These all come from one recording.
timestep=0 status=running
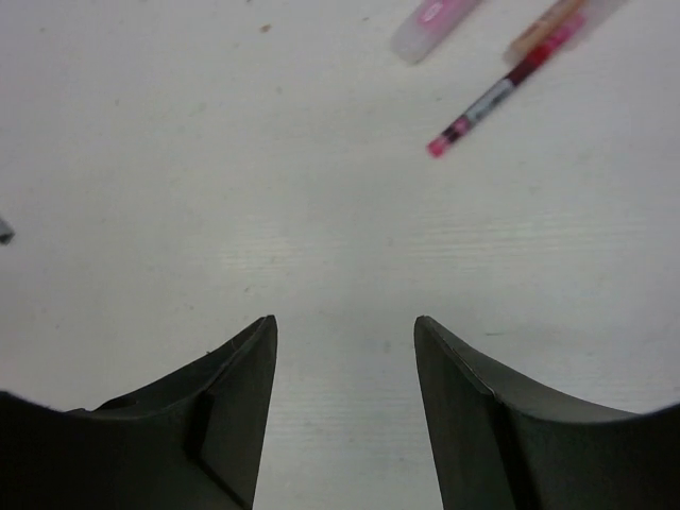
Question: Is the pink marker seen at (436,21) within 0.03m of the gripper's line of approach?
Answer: No.

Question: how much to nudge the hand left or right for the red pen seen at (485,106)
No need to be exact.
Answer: 0.08m to the right, roughly.

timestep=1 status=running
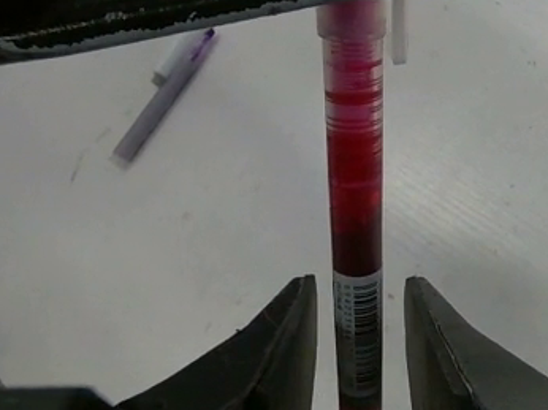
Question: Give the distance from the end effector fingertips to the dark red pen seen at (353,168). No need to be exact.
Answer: The fingertips are 0.05m from the dark red pen seen at (353,168).

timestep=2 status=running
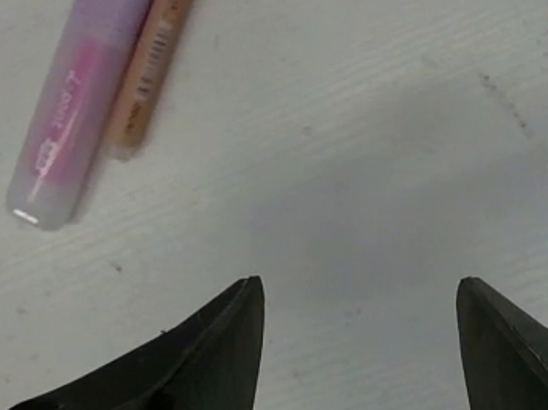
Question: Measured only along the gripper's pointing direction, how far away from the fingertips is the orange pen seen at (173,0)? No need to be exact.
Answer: About 0.11m, forward only.

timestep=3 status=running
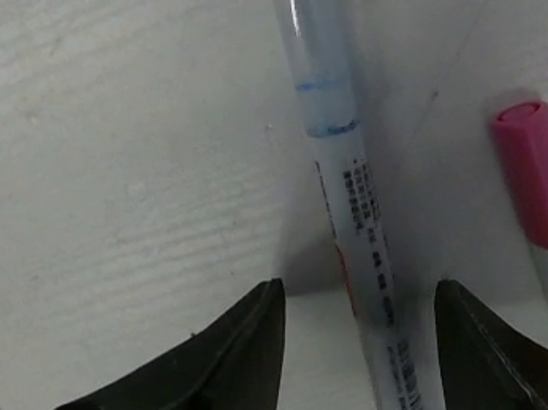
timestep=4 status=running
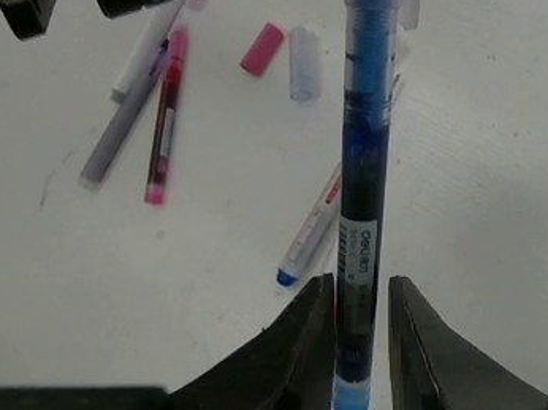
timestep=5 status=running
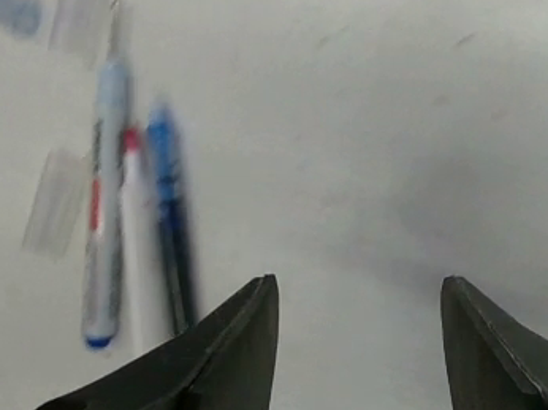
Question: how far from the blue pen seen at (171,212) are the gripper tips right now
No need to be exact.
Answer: 0.09m in a straight line.

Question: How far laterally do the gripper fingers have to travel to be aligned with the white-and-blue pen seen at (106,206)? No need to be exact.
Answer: 0.09m to the left to line up with the white-and-blue pen seen at (106,206).

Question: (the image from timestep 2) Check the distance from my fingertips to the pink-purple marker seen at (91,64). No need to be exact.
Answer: It measures 0.13m.

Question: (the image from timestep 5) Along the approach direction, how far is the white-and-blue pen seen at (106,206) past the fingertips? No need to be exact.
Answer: Estimated 0.05m.

